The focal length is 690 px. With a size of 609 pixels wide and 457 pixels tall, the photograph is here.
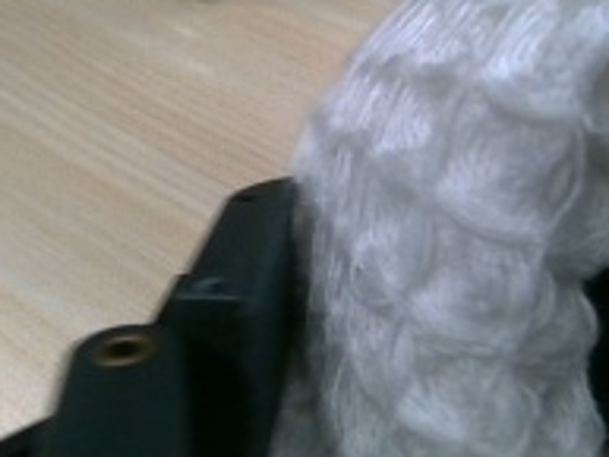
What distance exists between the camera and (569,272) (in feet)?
0.231

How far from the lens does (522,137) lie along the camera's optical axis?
66 millimetres

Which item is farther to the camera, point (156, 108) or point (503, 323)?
point (156, 108)

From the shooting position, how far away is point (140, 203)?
134 millimetres

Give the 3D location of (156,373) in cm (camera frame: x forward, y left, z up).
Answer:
(6.6, 1.4, -1.3)

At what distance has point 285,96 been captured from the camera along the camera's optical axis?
14.2 cm

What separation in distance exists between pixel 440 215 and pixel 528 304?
0.013 metres

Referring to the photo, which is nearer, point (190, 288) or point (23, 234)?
point (190, 288)

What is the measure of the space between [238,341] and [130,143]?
0.079 m

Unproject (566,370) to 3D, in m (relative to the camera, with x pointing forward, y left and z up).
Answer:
(0.071, -0.028, -0.015)

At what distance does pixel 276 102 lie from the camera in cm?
14.1

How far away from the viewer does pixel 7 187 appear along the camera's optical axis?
0.454ft

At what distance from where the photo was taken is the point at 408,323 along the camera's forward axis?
0.072 metres

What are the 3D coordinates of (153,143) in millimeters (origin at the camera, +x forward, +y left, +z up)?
(140, 30, 17)

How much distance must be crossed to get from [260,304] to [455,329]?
0.021 meters

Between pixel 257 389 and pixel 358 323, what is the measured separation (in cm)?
1.3

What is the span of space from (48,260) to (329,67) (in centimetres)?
6.7

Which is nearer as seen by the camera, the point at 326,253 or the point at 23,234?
the point at 326,253

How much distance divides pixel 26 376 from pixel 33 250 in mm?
24

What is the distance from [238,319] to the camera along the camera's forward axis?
0.236 ft

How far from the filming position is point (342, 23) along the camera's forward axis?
14.9 centimetres
